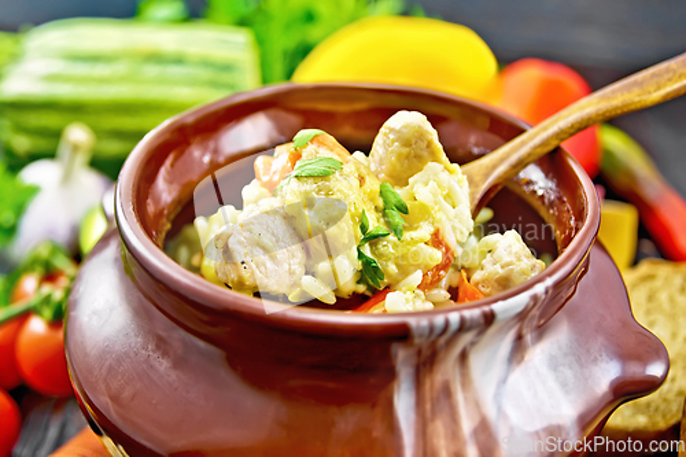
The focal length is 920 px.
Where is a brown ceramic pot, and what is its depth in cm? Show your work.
Pixel: (346, 361)
Endpoints: (70, 299), (663, 349)
Span in the image = √((663 - 70)² + (349 - 299)²) = 595 px
Actual span ≈ 13.9 cm
Distance from the camera = focal length · actual span / span in the image = 920 · 13.9 / 595 = 21.5 cm
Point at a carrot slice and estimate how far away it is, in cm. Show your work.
Pixel: (441, 266)
Endpoints: (430, 290), (439, 229)
Span in the image = √((439 - 430)² + (290 - 229)²) = 62 px
Actual span ≈ 1.6 cm
Distance from the camera = focal length · actual span / span in the image = 920 · 1.6 / 62 = 23.7 cm
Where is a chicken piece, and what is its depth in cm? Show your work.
Pixel: (261, 253)
Endpoints: (218, 255), (305, 250)
Span in the image = √((305 - 218)² + (255 - 250)²) = 87 px
Actual span ≈ 2.2 cm
Distance from the camera = focal length · actual span / span in the image = 920 · 2.2 / 87 = 23.3 cm
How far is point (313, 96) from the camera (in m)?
0.286
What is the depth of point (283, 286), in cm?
23.2
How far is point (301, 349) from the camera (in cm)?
20.3
